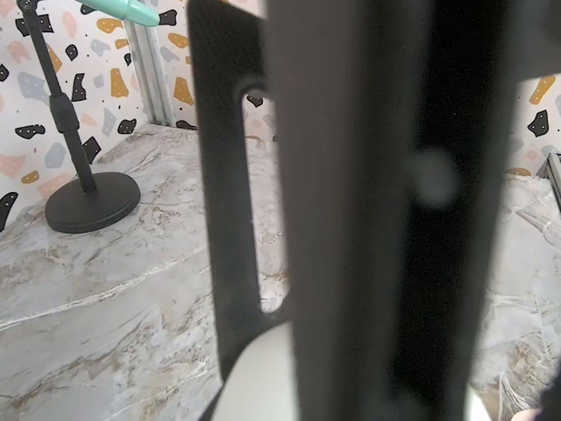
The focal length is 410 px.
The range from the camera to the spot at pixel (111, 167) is sixty-nine centimetres.
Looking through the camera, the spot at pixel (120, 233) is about fifty-six centimetres away.
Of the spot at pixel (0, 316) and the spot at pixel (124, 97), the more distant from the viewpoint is the spot at pixel (124, 97).
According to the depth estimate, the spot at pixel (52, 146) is sixty-six centimetres from the camera.
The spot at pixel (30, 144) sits sixty-three centimetres from the camera.
